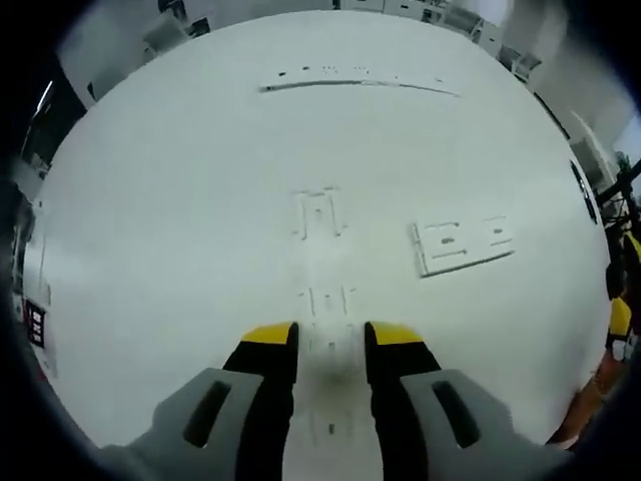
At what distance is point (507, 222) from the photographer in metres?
0.14

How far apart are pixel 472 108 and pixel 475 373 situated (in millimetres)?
314

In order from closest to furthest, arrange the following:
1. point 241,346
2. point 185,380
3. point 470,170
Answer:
point 241,346
point 185,380
point 470,170

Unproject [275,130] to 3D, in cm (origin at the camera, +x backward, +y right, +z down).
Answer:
(-17.8, -5.0, -9.9)

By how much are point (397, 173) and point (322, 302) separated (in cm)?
11.4

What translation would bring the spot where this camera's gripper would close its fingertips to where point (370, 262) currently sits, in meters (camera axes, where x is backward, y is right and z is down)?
(-0.011, 0.030, -0.033)

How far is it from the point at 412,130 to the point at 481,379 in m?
0.23

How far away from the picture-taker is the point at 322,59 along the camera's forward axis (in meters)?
0.23

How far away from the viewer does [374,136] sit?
17.4cm

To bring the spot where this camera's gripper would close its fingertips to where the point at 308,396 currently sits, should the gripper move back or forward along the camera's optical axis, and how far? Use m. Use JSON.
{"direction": "back", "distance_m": 0.021}

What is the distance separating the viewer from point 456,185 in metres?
0.16

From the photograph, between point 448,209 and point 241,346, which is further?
point 448,209

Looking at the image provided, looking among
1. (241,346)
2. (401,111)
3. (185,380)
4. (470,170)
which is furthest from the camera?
(401,111)

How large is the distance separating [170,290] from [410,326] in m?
0.18

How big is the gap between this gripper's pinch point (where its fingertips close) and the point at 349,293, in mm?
21

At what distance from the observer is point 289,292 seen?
0.13 m

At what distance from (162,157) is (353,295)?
24.6 cm

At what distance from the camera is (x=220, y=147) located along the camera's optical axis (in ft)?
0.57

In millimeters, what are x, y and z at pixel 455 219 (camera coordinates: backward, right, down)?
(-144, 99, -12)

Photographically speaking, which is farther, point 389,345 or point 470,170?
point 470,170

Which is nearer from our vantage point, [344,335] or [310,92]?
[344,335]

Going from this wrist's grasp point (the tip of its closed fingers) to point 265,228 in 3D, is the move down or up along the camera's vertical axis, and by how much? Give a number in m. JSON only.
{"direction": "up", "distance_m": 0.055}

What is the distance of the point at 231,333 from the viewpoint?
11.9cm

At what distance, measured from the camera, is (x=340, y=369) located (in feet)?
0.36

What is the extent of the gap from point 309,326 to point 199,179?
0.15 metres

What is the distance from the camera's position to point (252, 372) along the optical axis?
0.07 m

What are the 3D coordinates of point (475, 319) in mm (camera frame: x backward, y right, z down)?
(-120, 109, 62)
